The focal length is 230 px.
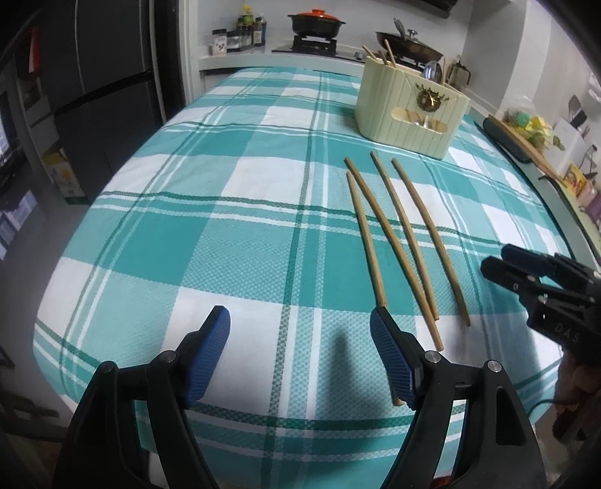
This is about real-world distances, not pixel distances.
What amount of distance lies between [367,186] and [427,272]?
117 mm

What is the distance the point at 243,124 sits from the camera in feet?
1.024

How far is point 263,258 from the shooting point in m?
0.176

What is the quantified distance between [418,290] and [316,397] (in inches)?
4.41

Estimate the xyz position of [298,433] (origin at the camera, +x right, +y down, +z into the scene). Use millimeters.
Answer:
(0, 105, 101)

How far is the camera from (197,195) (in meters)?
0.212

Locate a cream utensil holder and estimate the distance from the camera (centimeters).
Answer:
(409, 112), 26.6 centimeters

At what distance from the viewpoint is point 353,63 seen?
0.581 metres

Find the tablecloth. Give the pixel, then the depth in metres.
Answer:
(225, 233), 0.186 metres

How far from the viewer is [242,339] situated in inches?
5.38

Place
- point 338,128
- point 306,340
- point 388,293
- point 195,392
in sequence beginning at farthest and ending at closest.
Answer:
point 338,128 → point 388,293 → point 306,340 → point 195,392

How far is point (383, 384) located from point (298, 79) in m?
0.679

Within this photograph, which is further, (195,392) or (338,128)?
(338,128)

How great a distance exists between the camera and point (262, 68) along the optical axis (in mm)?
591

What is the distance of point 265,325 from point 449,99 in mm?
366

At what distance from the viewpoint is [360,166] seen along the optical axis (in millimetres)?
266

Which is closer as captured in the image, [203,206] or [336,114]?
[203,206]

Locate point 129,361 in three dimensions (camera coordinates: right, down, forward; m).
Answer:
(-0.116, 0.077, 0.113)

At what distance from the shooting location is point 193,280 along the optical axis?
15.8cm

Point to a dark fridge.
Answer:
(105, 94)
